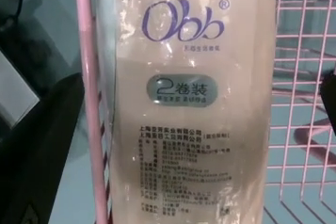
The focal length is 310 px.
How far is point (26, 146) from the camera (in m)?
0.087
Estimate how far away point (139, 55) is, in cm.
12.4
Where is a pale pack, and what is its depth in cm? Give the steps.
Location: (188, 66)
Opposite edges: (108, 90), (271, 90)
Size in pixels = 271 − 108 = 163 px
Physical size ≈ 7.0 cm
Depth = focal length × physical size ÷ size in pixels = 310 × 7.0 ÷ 163 = 13.3 cm
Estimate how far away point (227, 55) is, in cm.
12.1
